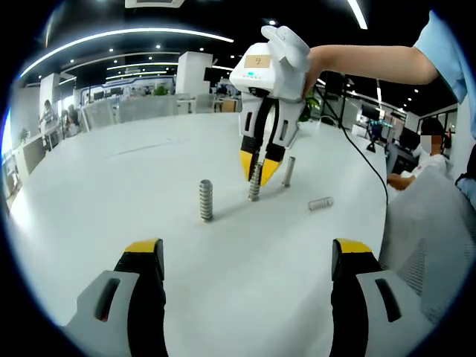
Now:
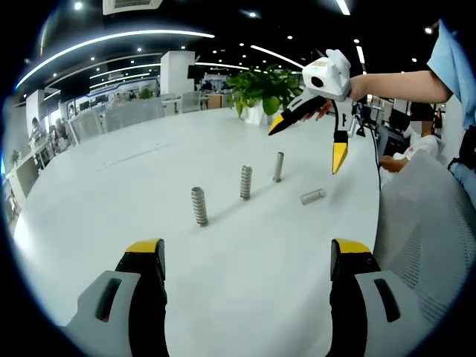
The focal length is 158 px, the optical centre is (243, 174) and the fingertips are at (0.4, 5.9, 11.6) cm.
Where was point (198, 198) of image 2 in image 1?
[206, 191]
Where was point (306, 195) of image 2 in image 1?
[314, 202]
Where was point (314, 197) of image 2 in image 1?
[322, 205]
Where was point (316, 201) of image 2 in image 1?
[323, 208]
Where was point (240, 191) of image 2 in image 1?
[249, 192]
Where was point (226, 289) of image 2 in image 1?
[226, 288]
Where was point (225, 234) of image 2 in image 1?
[230, 232]
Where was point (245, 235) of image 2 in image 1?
[250, 235]
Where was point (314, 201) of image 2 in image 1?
[322, 208]
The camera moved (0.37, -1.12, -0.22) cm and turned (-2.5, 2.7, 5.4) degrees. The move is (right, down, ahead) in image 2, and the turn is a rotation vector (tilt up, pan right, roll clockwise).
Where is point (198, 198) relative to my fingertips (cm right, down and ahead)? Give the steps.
In image 1: (206, 191)
Lens distortion: small
Corrected for the turn = (206, 191) rotated by (2.5, -2.7, -5.4) degrees = (200, 188)
Shift in y = 188 − 198 = -10 px
Pixels from centre = 188 − 174 = 14 px
Depth = (focal length × move down − pixels from centre × move ahead) / shift = (158 × (-1.12) − 14 × (-0.22)) / (-10) = (-176.96 − (-3.08)) / (-10) = -173.88 / (-10) = 17.4 cm
Right of the camera ≈ -5.2 cm
Down from the camera ≈ 2.8 cm
Offset = (right, down, depth) − fingertips = (-5.2, 2.8, 17.4) − (0.4, 5.9, 11.6) = (-5.6, -3.1, 5.8) cm
Would closing now pinch that exact spot? no
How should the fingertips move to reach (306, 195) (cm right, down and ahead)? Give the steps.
In image 1: (314, 202)
Lens distortion: small
Corrected for the turn = (314, 202) rotated by (2.5, -2.7, -5.4) degrees = (307, 188)
Shift in y = 188 − 195 = -7 px, too small to triangulate
Estimated depth ≈ 25.1 cm
Right of the camera ≈ 10.7 cm
Down from the camera ≈ 3.7 cm
Offset = (right, down, depth) − fingertips = (10.7, 3.7, 25.1) − (0.4, 5.9, 11.6) = (10.3, -2.2, 13.5) cm
Would closing now pinch that exact spot? no
